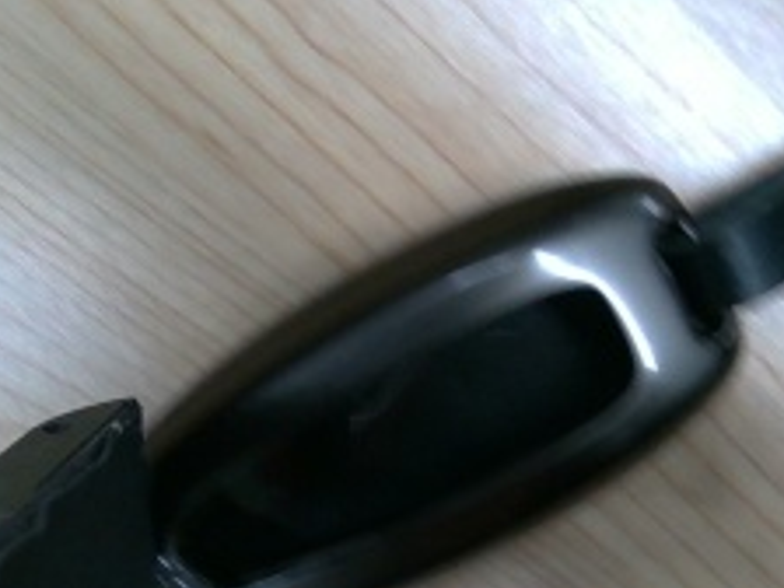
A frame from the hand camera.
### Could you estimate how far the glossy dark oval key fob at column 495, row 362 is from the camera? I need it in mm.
96mm.

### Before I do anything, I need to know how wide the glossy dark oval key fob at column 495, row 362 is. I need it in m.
0.039m.

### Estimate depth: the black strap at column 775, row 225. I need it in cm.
9.5cm.

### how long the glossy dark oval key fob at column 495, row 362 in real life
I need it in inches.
2.9in.

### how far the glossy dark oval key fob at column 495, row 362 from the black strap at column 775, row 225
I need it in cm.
3.9cm.

